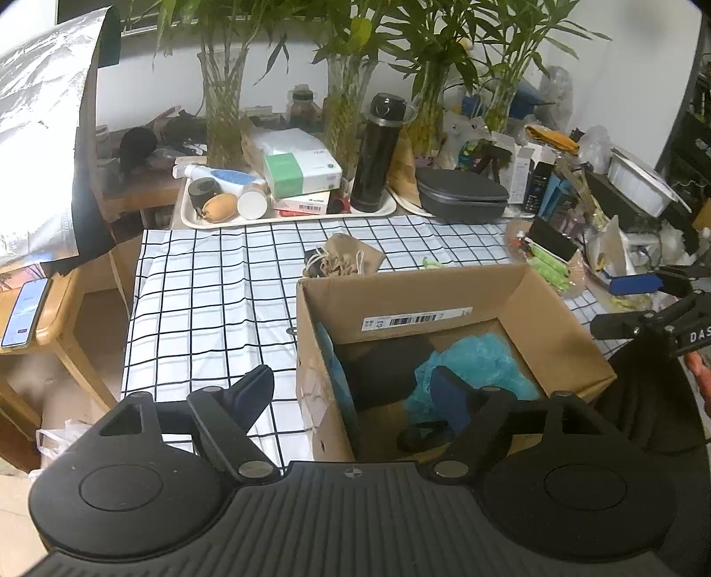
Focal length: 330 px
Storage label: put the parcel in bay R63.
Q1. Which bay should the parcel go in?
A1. R63

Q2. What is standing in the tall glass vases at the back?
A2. green leafy plant stems

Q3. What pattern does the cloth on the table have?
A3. dark grid lines on white

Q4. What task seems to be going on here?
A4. packing or unpacking a box

Q5. The black flask at x=378, y=153 and point x=601, y=180: which is further from the camera?
A5. point x=601, y=180

